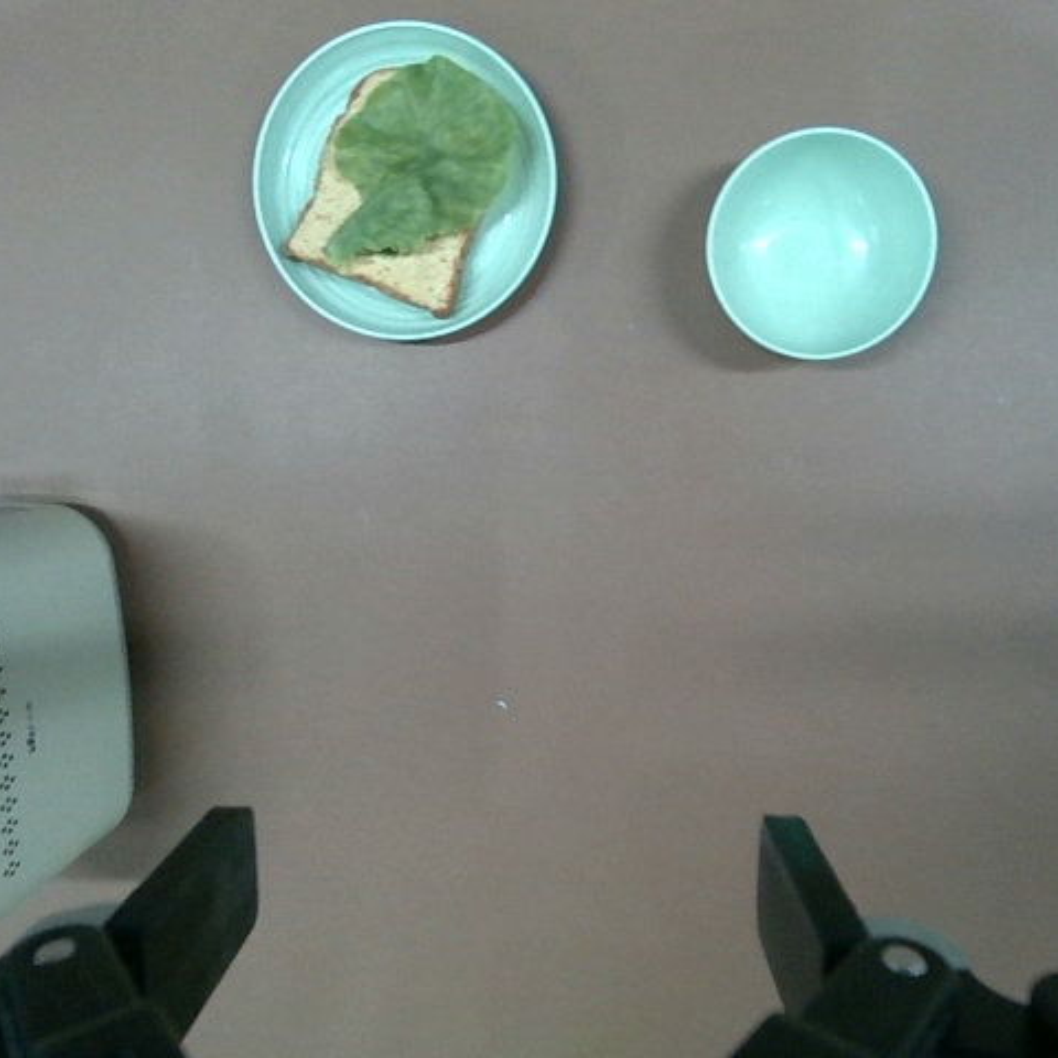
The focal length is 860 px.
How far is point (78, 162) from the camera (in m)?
0.58
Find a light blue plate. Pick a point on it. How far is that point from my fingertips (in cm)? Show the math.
Where the fingertips would meet: at (508, 861), depth ≈ 16.4 cm
Light blue plate: at (314, 98), depth ≈ 55.6 cm
Forward = object depth − fingertip depth = 55.6 − 16.4 = 39.2 cm
Right of the fingertips ≈ -15.3 cm
Down from the fingertips ≈ -35.1 cm
Total distance = √(forward² + right² + down²) = √(39.2² + (-15.3)² + (-35.1)²) = 54.8 cm
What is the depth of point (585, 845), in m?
0.62
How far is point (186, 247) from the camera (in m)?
0.59
